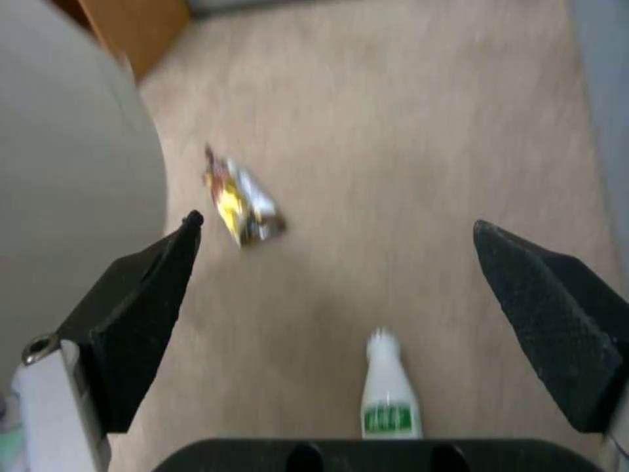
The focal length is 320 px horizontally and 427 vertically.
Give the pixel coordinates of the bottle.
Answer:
(389, 394)

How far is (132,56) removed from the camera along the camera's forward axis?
30.75 inches
